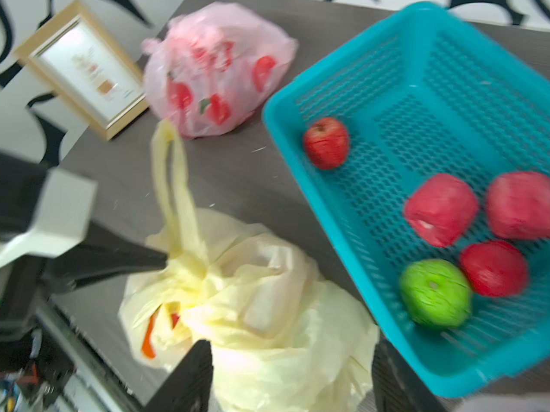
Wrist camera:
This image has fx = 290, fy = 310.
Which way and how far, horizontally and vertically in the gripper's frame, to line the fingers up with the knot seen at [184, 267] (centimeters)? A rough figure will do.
10 centimeters to the left / 8 centimeters down
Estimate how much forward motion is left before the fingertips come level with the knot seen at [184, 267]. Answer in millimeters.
132 millimeters
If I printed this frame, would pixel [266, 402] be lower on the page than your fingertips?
yes
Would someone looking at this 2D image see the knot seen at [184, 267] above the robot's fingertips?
yes
